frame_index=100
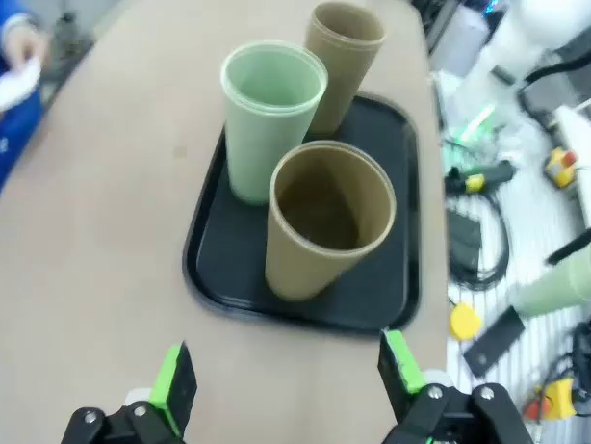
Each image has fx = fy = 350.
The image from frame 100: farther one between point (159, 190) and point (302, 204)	point (159, 190)
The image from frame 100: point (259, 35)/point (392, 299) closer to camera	point (392, 299)
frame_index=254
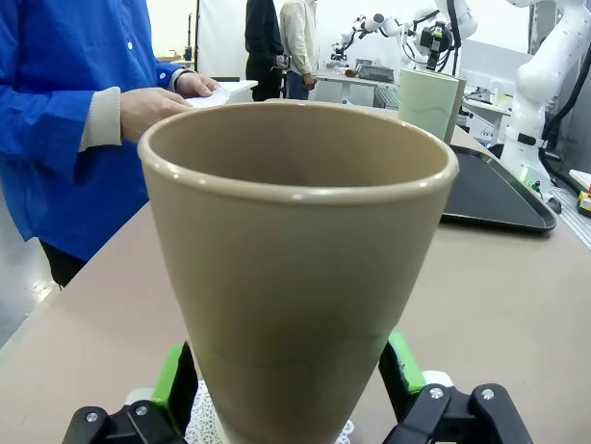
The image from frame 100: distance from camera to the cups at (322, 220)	32.6 centimetres
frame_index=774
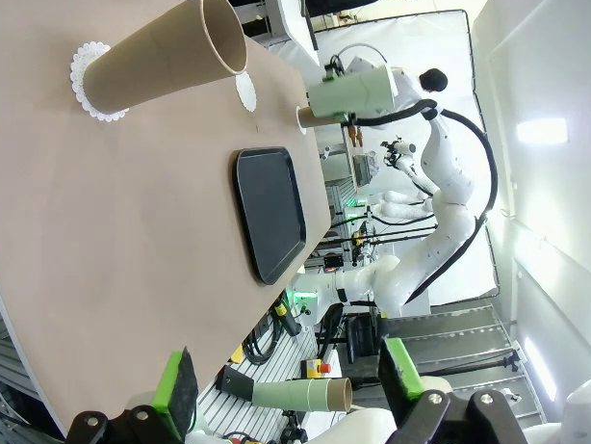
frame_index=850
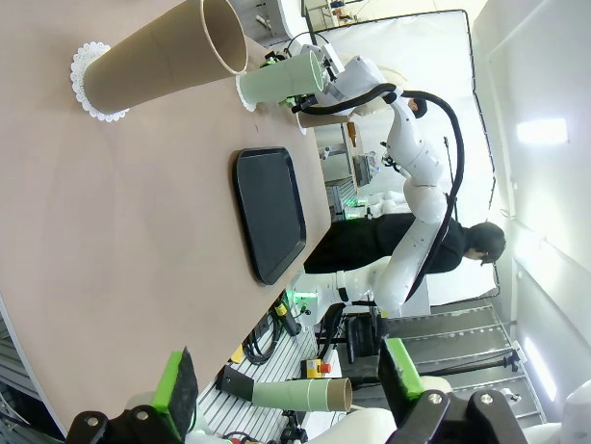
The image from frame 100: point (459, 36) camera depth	155.6 centimetres
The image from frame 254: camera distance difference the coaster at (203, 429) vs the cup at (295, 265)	10.0 centimetres
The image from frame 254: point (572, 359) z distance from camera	20.5 centimetres
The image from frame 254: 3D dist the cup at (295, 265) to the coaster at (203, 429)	15.3 centimetres
